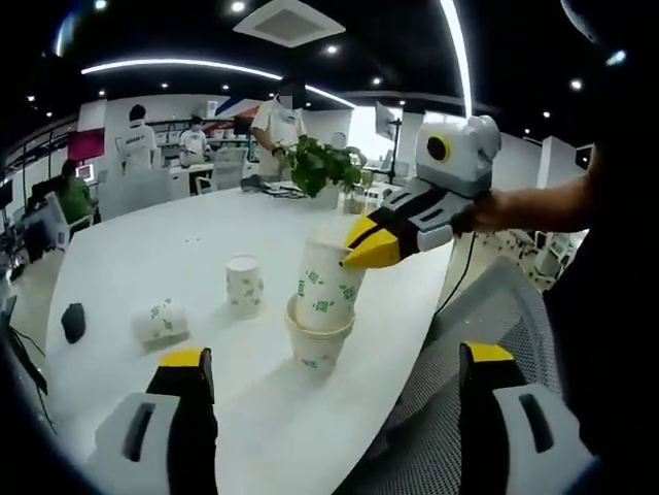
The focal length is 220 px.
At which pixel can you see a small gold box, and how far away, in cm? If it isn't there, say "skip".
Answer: skip
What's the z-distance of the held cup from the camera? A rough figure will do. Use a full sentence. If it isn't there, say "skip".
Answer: The depth of the held cup is 19 cm.
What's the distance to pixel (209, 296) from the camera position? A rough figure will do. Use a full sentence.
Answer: Seen from the camera, pixel (209, 296) lies at a depth of 34 cm.
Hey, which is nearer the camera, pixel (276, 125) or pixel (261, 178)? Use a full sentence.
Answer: Of pixel (276, 125) and pixel (261, 178), the shallower in depth is pixel (261, 178).
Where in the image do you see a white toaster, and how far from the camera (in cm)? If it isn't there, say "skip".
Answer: skip
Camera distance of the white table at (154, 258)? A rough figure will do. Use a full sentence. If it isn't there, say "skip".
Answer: The estimated depth of the white table at (154, 258) from the camera is 41 cm.
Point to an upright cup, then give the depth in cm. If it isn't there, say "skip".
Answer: (243, 286), 30 cm
